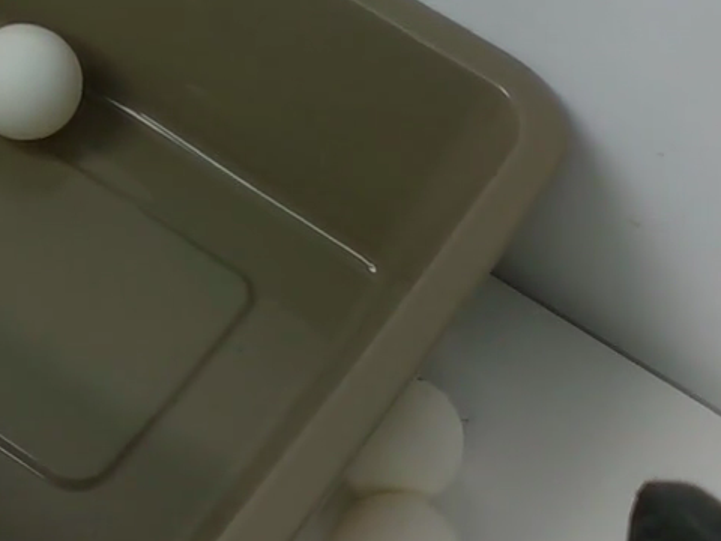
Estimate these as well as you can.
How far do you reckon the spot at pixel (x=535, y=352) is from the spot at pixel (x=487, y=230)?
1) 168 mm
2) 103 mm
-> 2
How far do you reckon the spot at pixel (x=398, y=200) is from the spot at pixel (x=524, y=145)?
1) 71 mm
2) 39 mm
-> 1
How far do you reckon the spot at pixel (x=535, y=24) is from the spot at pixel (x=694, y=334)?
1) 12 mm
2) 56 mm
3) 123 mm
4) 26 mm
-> 3
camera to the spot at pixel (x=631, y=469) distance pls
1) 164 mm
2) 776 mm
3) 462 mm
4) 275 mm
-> 3
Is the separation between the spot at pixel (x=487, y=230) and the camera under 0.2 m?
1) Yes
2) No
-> 2
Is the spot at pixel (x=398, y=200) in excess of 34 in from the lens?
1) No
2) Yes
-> 1
